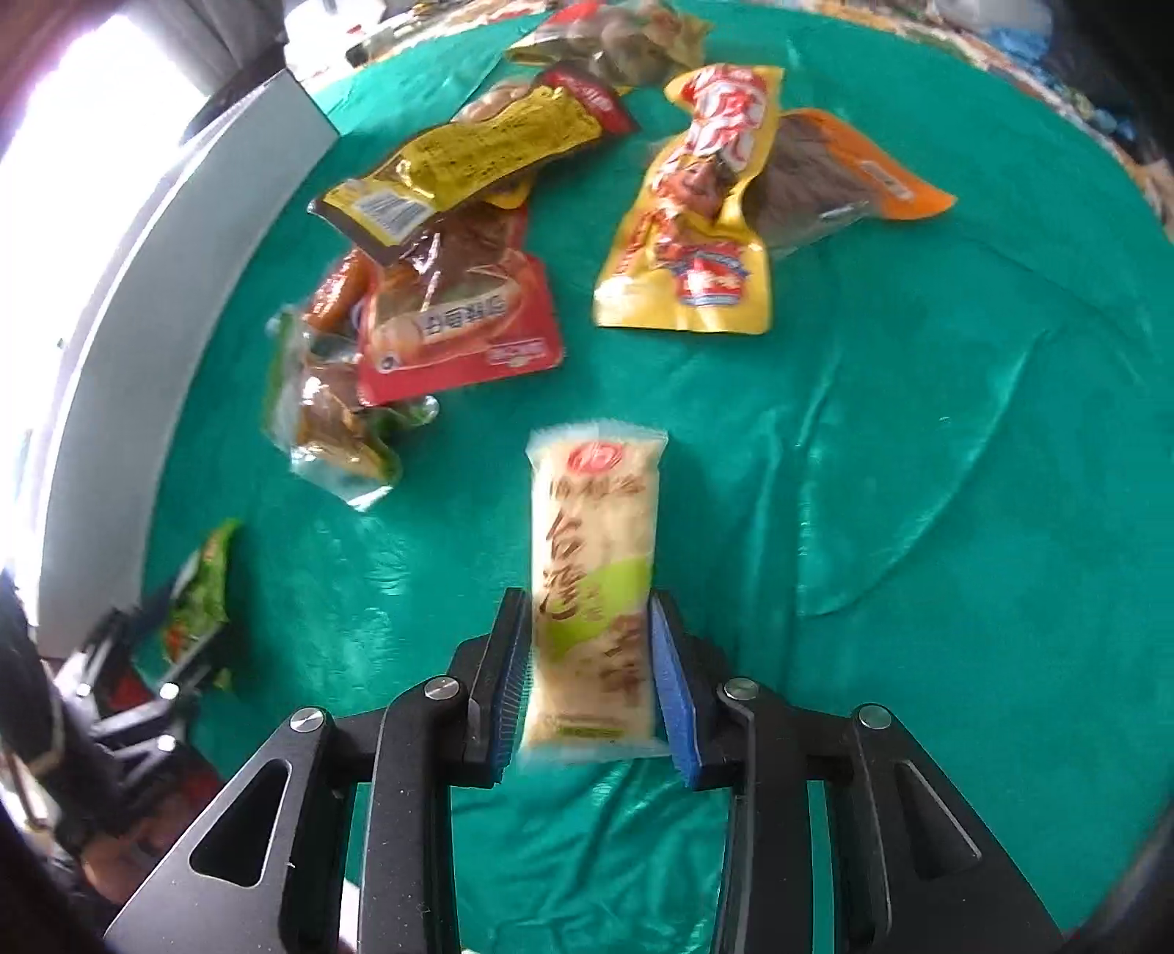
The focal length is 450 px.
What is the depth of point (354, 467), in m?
0.160
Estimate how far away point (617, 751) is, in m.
0.109
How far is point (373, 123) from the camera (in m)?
0.277
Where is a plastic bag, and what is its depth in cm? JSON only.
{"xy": [596, 478], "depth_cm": 11.7}
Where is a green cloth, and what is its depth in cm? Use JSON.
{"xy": [919, 492], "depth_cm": 12.2}
